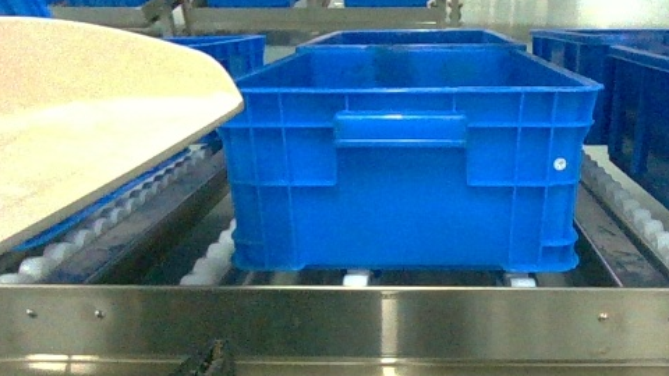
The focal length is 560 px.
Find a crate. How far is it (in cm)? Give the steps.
Location: (423, 156)
Edges: (226, 157), (580, 159)
Size in pixels = √((580 − 226)² + (159 − 157)²) = 354 px
True size ≈ 29.9 cm
Depth = focal length × true size ÷ size in pixels = 560 × 29.9 ÷ 354 = 47.3 cm
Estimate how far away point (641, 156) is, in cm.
76.1
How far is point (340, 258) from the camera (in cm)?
51.4
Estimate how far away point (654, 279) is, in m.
0.508
